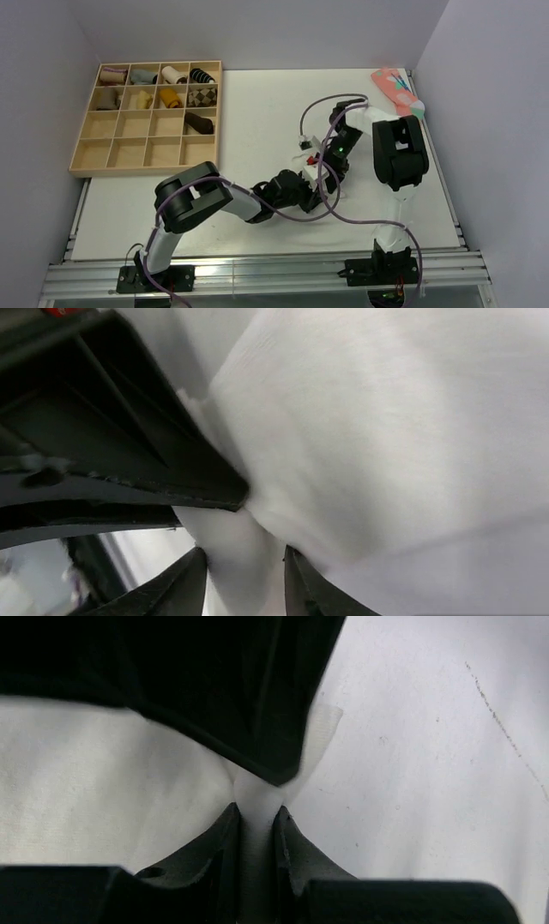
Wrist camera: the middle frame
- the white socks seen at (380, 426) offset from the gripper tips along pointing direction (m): 0.007
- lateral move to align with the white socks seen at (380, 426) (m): right: 0.042
